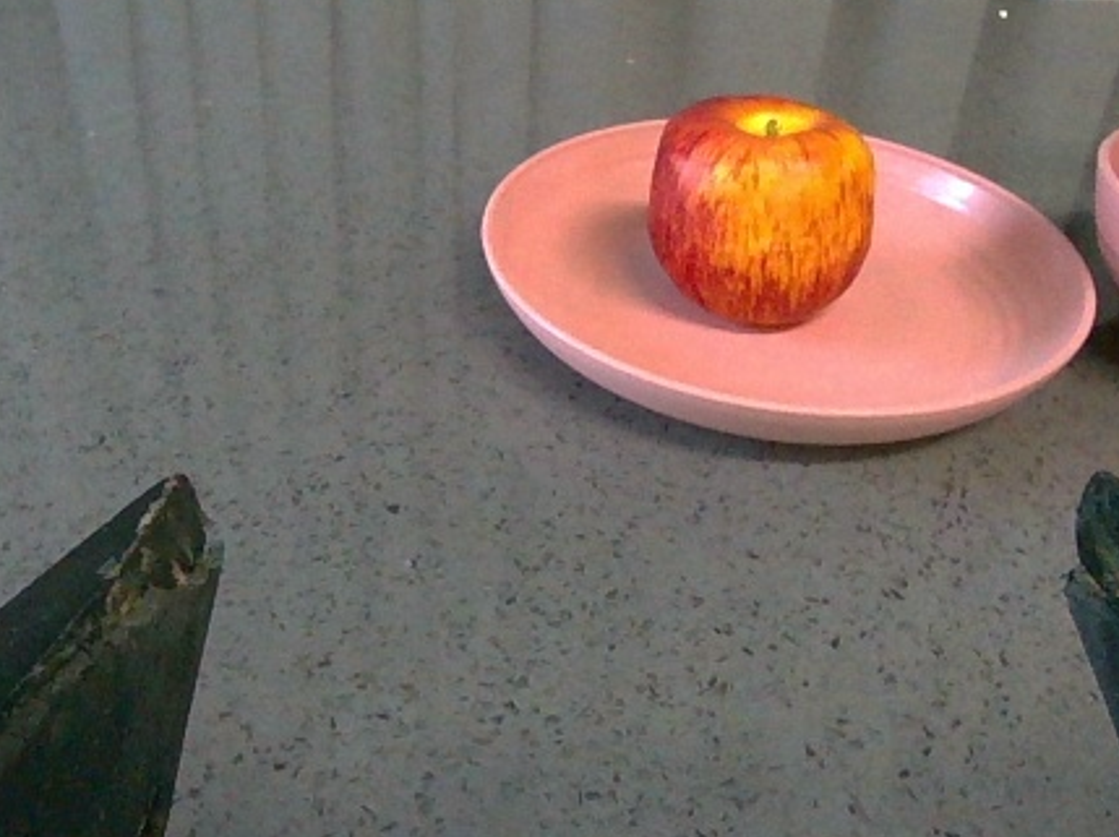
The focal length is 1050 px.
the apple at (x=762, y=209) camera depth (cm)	29.9
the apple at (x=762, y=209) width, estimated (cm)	6.8
